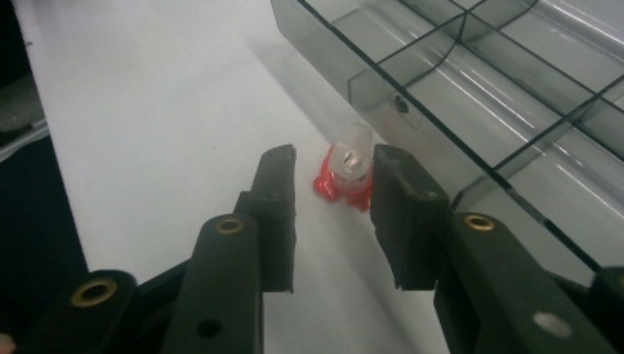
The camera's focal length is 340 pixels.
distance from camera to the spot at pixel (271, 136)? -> Roughly 152 millimetres.
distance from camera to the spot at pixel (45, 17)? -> Roughly 222 millimetres.
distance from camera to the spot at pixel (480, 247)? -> Roughly 63 millimetres.
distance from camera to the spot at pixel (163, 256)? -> Roughly 132 millimetres.
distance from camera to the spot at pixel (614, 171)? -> Roughly 123 millimetres.
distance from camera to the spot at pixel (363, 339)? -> Roughly 110 millimetres.
